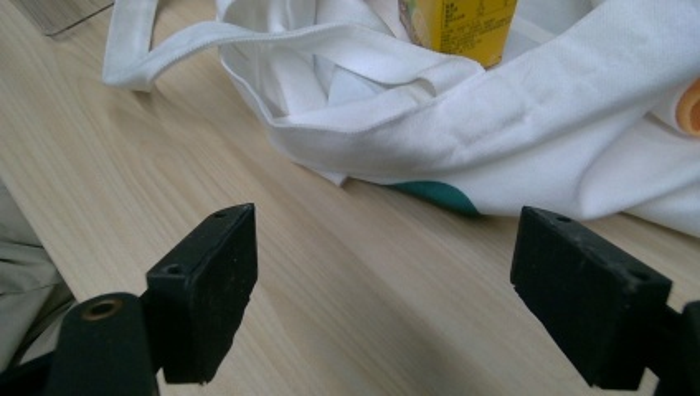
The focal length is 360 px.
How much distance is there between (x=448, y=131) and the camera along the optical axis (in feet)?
0.480

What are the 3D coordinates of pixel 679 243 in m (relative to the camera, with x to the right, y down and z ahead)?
(0.144, 0.020, 0.156)

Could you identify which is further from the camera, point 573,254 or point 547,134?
point 547,134

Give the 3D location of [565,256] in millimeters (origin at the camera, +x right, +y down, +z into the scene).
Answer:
(47, 13, 77)

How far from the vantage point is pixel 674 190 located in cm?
14.1

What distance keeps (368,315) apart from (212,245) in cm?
9.5

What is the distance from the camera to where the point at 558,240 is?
0.080 meters

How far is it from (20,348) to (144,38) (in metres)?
0.236

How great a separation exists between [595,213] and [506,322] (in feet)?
0.187

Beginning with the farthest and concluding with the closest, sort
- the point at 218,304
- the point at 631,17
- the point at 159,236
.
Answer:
the point at 159,236 > the point at 631,17 > the point at 218,304

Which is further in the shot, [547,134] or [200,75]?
[200,75]

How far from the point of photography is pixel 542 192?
0.476 feet

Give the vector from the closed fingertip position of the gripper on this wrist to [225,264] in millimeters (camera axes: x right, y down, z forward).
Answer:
(-35, 8, -36)

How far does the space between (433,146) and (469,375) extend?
0.091 m

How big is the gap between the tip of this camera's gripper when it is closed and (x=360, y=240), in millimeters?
58

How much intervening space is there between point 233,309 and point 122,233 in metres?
0.134

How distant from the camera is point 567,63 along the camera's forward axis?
139 millimetres

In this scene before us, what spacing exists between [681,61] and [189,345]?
17.6cm

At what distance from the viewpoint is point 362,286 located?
0.518 feet

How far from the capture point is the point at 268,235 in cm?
17.4

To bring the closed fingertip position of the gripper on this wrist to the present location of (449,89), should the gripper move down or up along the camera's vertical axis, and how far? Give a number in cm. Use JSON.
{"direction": "up", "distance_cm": 5.2}

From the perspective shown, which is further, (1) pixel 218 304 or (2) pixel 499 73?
(2) pixel 499 73

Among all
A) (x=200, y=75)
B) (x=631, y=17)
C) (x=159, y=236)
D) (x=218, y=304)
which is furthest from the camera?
(x=200, y=75)

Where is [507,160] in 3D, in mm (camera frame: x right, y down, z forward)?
(66, -15, 149)

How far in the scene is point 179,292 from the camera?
0.208ft

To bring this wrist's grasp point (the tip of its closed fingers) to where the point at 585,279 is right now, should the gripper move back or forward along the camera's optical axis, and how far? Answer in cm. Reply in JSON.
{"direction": "back", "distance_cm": 4.1}

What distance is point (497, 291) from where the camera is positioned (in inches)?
6.01
